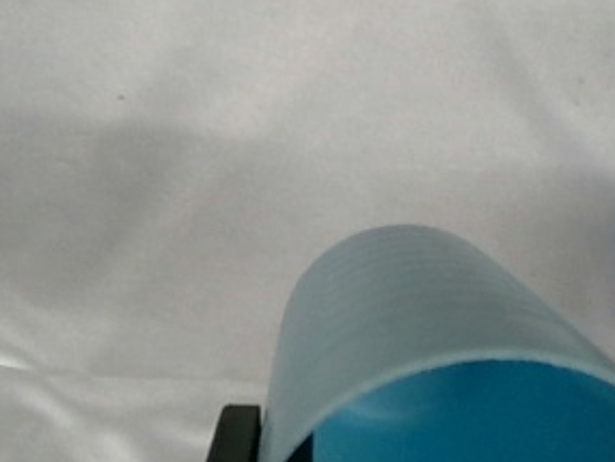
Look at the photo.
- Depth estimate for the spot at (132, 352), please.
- 14.1 inches.
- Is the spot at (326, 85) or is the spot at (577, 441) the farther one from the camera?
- The farther one is the spot at (326, 85).
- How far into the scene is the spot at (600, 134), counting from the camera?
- I'd estimate 12.5 inches.
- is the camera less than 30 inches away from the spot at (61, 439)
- Yep.
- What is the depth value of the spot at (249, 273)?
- Somewhere near 13.5 inches.
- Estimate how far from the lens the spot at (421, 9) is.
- About 12.0 inches from the camera.
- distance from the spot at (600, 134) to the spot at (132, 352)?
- ~8.2 inches
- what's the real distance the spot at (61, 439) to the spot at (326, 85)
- I get 7.6 inches.
